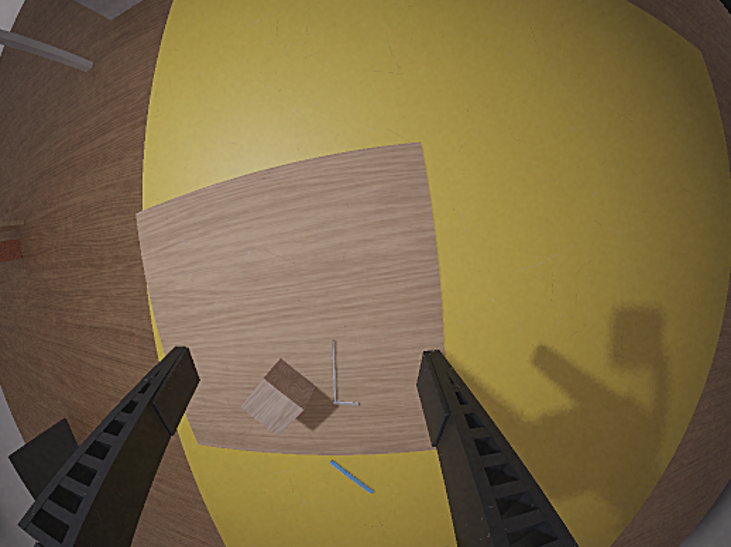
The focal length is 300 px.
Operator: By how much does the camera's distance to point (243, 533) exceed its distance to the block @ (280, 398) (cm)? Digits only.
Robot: 9.7
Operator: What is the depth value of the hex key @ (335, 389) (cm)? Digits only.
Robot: 26.4
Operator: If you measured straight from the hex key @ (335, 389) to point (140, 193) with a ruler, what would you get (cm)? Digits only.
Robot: 119.8
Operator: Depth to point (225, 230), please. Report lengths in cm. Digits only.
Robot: 25.4
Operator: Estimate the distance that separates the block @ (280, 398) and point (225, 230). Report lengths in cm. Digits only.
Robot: 15.9
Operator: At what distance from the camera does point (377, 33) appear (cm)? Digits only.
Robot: 21.9
